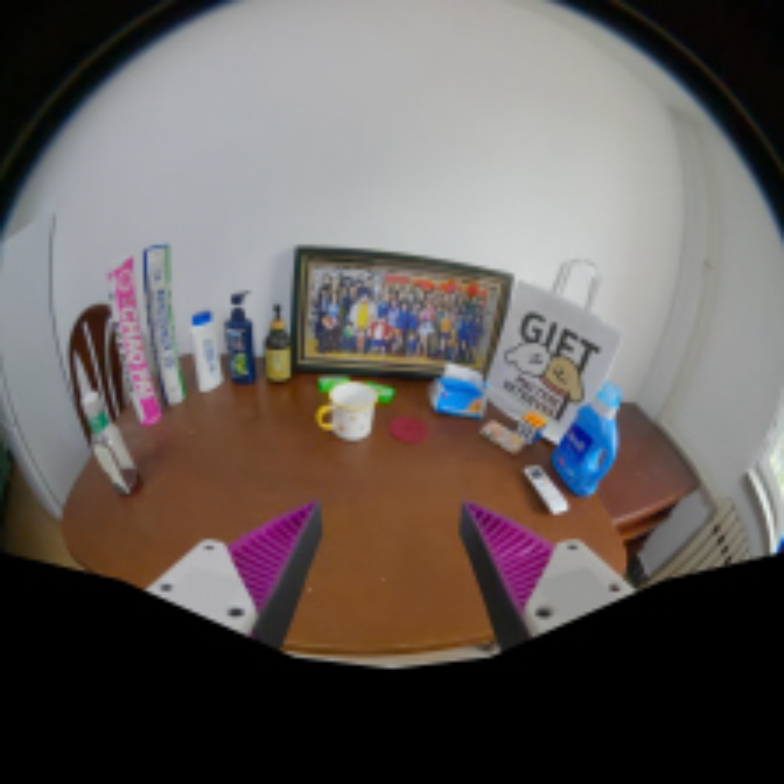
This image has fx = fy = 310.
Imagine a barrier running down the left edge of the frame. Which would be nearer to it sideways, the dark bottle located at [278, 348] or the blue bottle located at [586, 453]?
The dark bottle.
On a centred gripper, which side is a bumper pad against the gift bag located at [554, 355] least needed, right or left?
Left.
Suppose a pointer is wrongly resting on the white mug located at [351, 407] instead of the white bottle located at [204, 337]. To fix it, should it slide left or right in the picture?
Left.
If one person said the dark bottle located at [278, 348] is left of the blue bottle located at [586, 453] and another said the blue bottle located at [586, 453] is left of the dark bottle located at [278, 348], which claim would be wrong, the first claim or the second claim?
The second claim.
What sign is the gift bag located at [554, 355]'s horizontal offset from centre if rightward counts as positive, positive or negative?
Positive.
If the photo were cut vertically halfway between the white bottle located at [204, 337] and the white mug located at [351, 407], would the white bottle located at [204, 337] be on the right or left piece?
Left.
